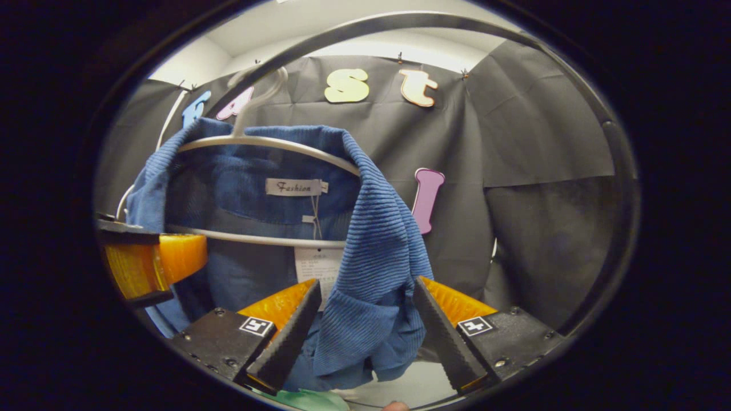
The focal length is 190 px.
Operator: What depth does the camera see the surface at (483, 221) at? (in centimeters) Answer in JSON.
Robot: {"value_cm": 64.3}
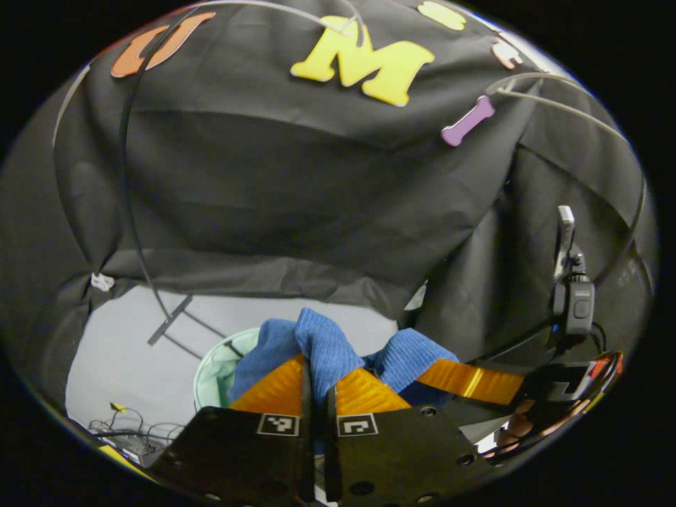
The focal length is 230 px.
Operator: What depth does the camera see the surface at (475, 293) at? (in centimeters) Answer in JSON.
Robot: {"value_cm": 77.6}
